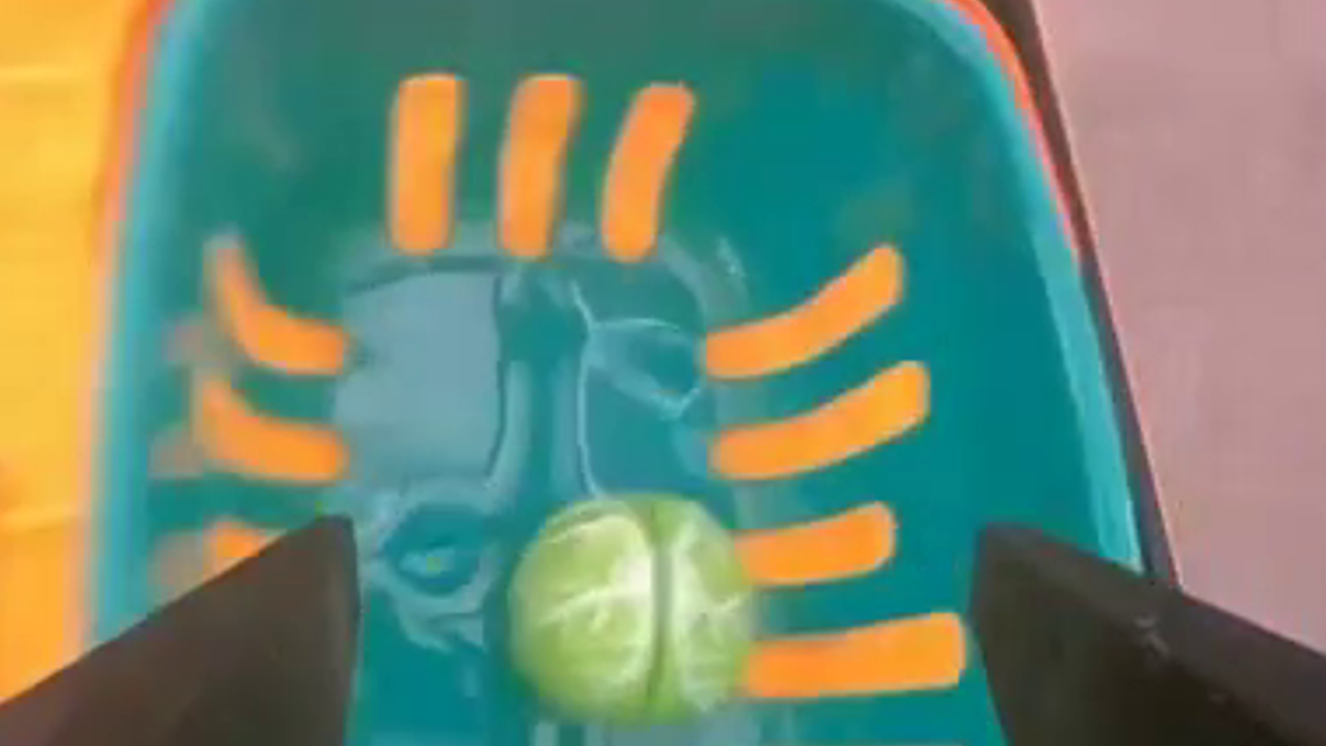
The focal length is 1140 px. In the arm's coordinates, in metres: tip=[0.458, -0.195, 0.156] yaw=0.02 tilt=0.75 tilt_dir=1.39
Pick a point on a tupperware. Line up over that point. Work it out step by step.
Tupperware: pixel (610, 299)
Spot straight below the gripper: (450, 728)
Error right in the image ≈ 0.034 m
Error up in the image ≈ 0.102 m
Image right, in the arm's axes = (cos(yaw), sin(yaw)) = (cos(0.02), sin(0.02)) = (1.000, 0.020)
Image up, in the arm's axes = (-sin(yaw), cos(yaw)) = (-0.020, 1.000)
Move = error right × image right + error up × image up = 0.034 × (1.000, 0.020) + 0.102 × (-0.020, 1.000) = (0.032, 0.103) m
New position = tip + move = (0.458, -0.195) + (0.032, 0.103) = (0.490, -0.092) m
Length of the move = √(0.032² + 0.103²) = 0.108 m
Lined up already (within 0.02 m)? 0.108 ≥ 0.02, so no
